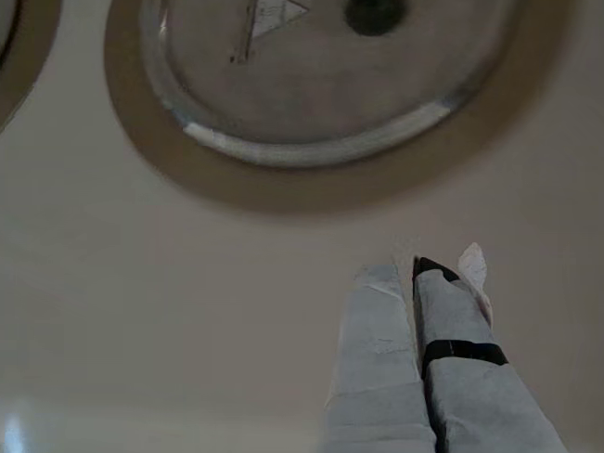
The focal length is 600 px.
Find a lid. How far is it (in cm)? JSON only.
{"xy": [324, 89], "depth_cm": 37.6}
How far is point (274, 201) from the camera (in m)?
0.372
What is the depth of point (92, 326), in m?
0.374
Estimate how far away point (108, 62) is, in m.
0.436
